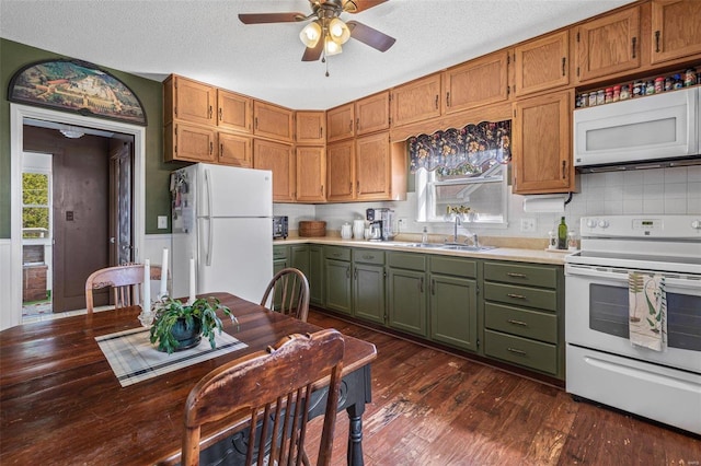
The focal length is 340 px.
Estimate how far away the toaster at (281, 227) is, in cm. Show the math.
Edges: (280, 215), (280, 238)
Physical size: about 30.2 cm
Size in the image = 238 - 215 = 23 px
Depth = focal length * physical size / size in the image = 340 * 30.2 / 23 = 446.4 cm
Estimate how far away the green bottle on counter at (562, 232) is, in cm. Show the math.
Edges: (562, 216), (562, 249)
Physical size: about 26.6 cm
Size in the image = 249 - 216 = 33 px
Depth = focal length * physical size / size in the image = 340 * 26.6 / 33 = 274.1 cm
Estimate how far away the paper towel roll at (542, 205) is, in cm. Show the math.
Edges: (522, 203), (565, 203)
Physical size: about 35.2 cm
Size in the image = 565 - 522 = 43 px
Depth = focal length * physical size / size in the image = 340 * 35.2 / 43 = 278.3 cm
